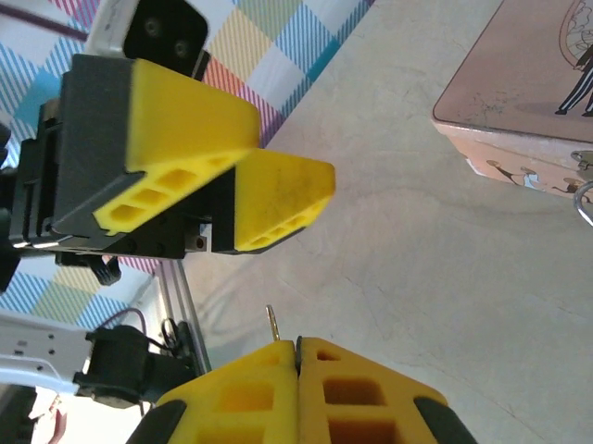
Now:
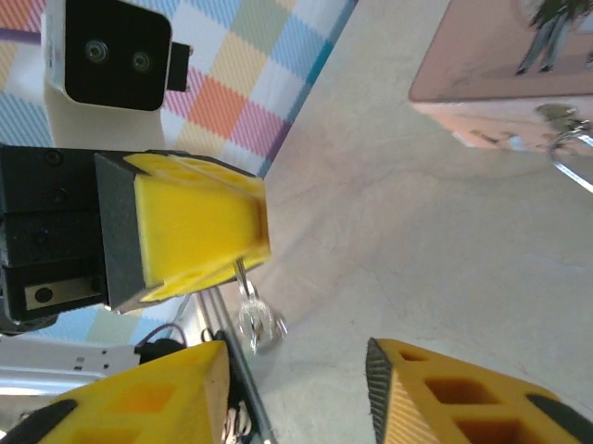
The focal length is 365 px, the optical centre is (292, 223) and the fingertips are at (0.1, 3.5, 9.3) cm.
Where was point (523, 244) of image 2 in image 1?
[524, 284]
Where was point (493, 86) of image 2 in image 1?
[529, 121]
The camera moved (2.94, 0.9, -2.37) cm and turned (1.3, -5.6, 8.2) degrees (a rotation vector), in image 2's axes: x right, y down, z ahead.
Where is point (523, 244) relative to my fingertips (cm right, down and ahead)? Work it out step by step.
Same point in image 1: (524, 284)
Lens distortion: small
Without the rotation = (524, 284) rotated by (-1.3, 5.6, -8.2) degrees = (586, 258)
Disparity in x = 586 - 523 = 63 px
Pixels from centre = 586 - 292 = 294 px
Depth = (focal length * move right - pixels from centre * move ahead) / disparity = (365 * 2.94 - 294 * (-2.37)) / 63 = (1073.1 - (-696.78)) / 63 = 1769.88 / 63 = 28.1 cm
Right of the camera: about 18.0 cm
Down from the camera: about 1.7 cm
Offset = (right, down, depth) - fingertips = (18.0, 1.7, 28.1) - (0.1, 3.5, 9.3) = (17.9, -1.8, 18.8) cm
Would the fingertips close on that exact spot? no
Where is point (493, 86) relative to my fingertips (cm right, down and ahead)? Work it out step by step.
Same point in image 1: (529, 121)
Lens distortion: small
Without the rotation = (529, 121) rotated by (-1.3, 5.6, -8.2) degrees = (563, 86)
Disparity in x = 563 - 493 = 70 px
Pixels from centre = 563 - 292 = 271 px
Depth = (focal length * move right - pixels from centre * move ahead) / disparity = (365 * 2.94 - 271 * (-2.37)) / 70 = (1073.1 - (-642.27)) / 70 = 1715.37 / 70 = 24.5 cm
Right of the camera: about 13.7 cm
Down from the camera: about -9.3 cm
Offset = (right, down, depth) - fingertips = (13.7, -9.3, 24.5) - (0.1, 3.5, 9.3) = (13.6, -12.8, 15.2) cm
Would the fingertips close on that exact spot? no
